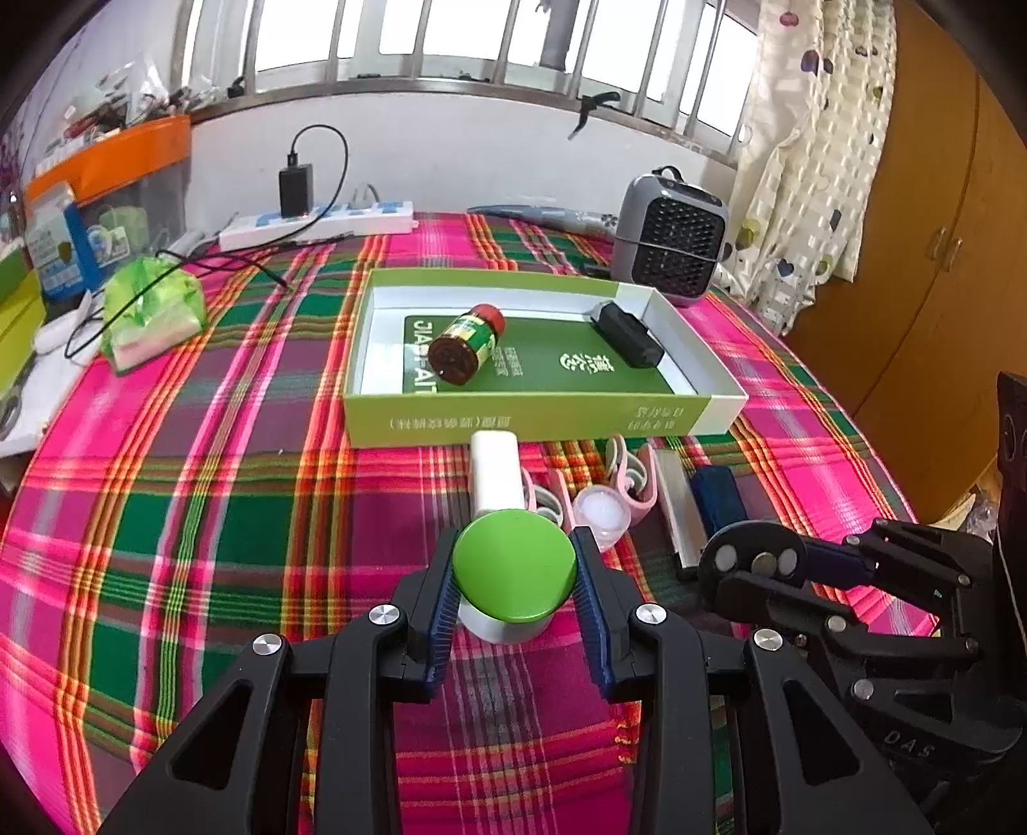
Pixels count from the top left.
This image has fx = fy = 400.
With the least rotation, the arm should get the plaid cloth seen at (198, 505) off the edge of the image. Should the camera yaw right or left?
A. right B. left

A.

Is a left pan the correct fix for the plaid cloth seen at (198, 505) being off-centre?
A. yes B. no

A.

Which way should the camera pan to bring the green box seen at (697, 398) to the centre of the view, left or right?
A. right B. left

A.

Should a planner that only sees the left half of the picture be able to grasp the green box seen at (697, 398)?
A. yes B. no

B.

